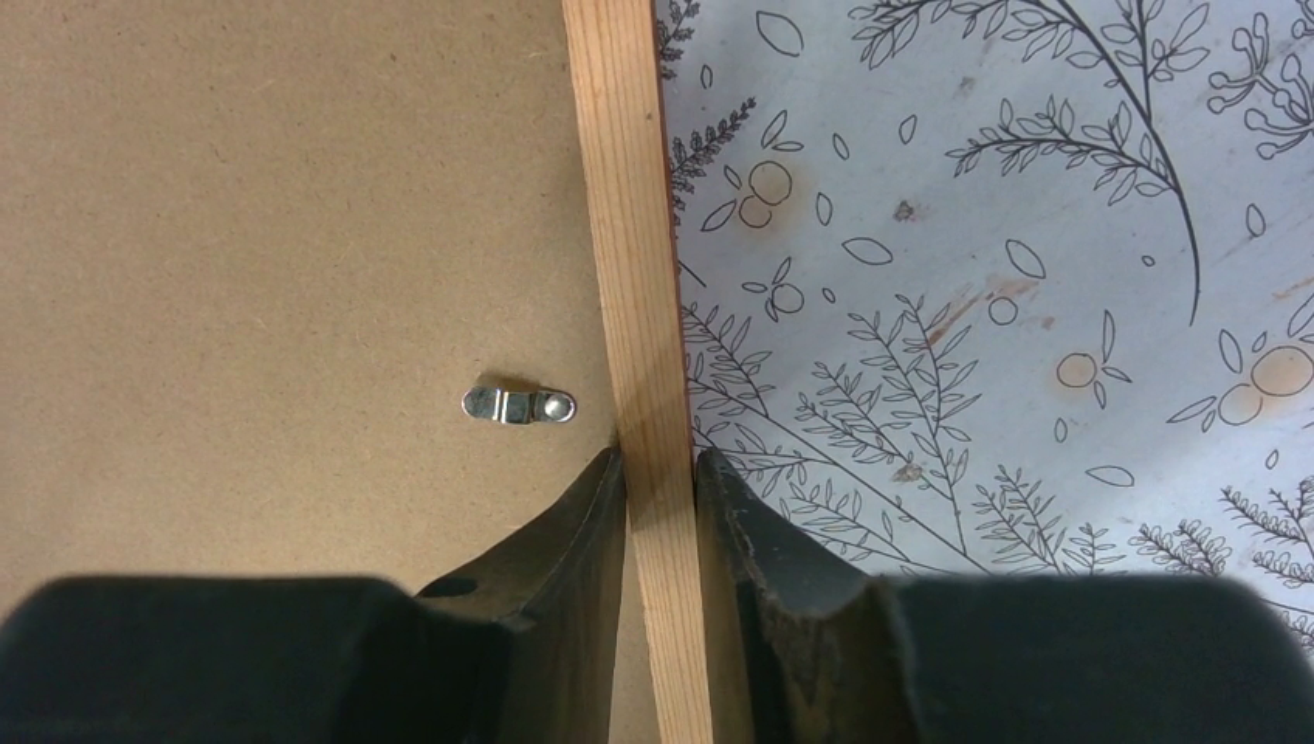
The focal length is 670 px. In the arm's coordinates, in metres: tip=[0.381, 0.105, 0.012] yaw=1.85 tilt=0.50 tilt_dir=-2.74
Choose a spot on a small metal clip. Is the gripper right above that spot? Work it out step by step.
Small metal clip: pixel (495, 403)
Spot straight below the gripper: (659, 461)
Gap right in the image ~ -0.035 m
Gap up in the image ~ 0.014 m
Image right, in the arm's axes = (cos(yaw), sin(yaw)) = (cos(1.85), sin(1.85)) = (-0.276, 0.961)
Image up, in the arm's axes = (-sin(yaw), cos(yaw)) = (-0.961, -0.276)
Move = gap right * image right + gap up * image up = -0.035 * (-0.276, 0.961) + 0.014 * (-0.961, -0.276) = (-0.004, -0.037) m
Goal = tip + move = (0.381, 0.105) + (-0.004, -0.037) = (0.377, 0.068) m
Length of the move = sqrt((-0.004)**2 + (-0.037)**2) = 0.037 m
Lined up (within 0.02 m)? 0.037 >= 0.02, so no
